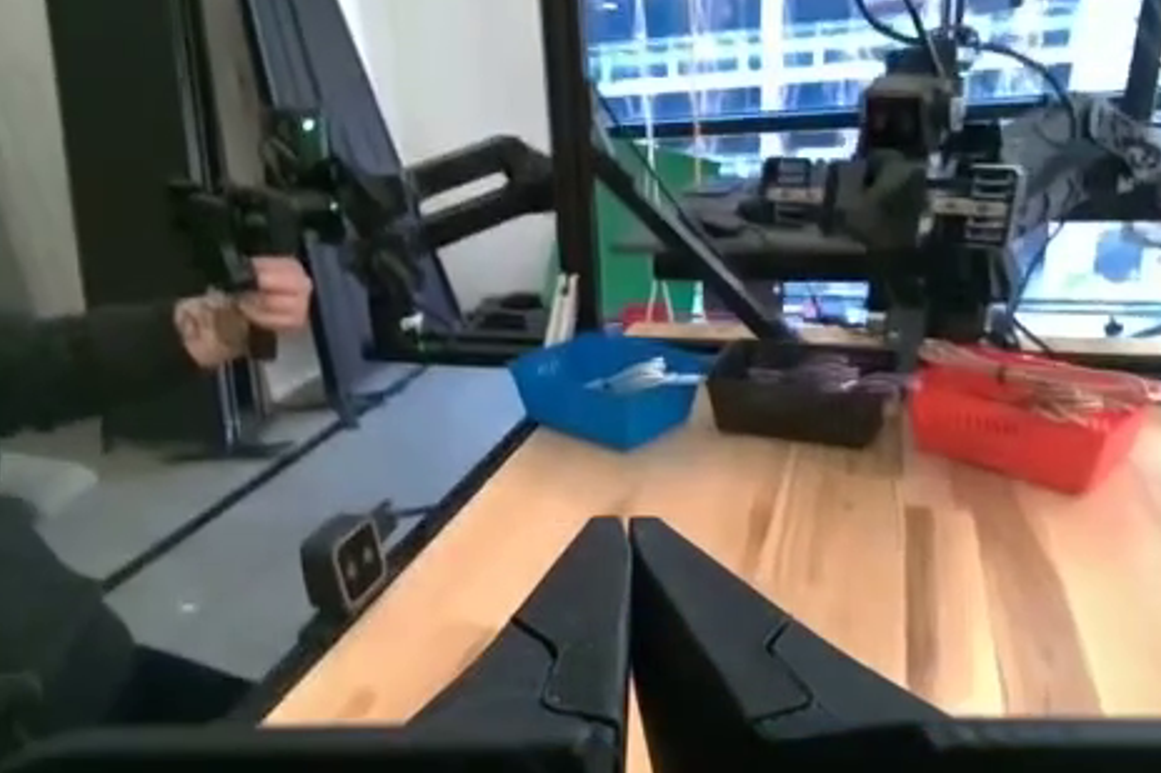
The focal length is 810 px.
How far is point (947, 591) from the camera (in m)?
0.48
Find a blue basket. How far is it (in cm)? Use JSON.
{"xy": [596, 416], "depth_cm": 70.2}
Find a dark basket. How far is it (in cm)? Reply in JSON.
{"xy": [789, 409], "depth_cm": 67.1}
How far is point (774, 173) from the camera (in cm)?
64.6
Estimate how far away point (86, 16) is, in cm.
249.3
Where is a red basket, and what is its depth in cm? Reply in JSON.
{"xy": [974, 429], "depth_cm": 60.6}
